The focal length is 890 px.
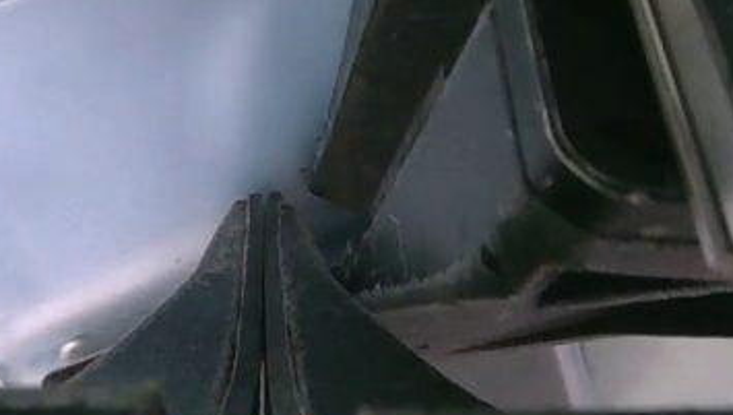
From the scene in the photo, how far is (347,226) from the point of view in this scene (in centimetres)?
15.4

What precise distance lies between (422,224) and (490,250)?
18 millimetres

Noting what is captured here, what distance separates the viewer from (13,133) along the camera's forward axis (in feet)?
0.434

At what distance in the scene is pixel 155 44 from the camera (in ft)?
0.431

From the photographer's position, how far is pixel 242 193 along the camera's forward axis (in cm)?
15.0

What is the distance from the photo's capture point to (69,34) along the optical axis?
12.7 centimetres

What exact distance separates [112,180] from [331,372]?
0.244 ft

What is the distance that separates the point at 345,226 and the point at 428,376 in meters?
0.074

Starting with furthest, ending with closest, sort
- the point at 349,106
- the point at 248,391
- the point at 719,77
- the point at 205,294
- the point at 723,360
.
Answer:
the point at 723,360 → the point at 349,106 → the point at 205,294 → the point at 248,391 → the point at 719,77

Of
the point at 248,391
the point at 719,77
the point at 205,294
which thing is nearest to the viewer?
the point at 719,77

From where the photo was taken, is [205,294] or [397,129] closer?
[205,294]

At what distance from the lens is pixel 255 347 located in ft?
0.290

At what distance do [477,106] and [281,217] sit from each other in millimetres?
64

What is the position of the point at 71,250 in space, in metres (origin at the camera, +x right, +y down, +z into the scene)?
(-0.050, 0.007, 0.146)

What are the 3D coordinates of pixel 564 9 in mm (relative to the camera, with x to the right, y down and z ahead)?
(14, -14, 65)

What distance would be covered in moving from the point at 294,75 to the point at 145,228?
3.6cm

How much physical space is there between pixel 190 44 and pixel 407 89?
0.034 m

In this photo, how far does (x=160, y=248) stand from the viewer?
0.495ft

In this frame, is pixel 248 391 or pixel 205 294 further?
pixel 205 294

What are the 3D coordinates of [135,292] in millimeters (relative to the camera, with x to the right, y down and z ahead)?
(-40, 15, 153)

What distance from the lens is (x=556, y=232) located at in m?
0.063

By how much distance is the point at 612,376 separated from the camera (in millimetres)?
202
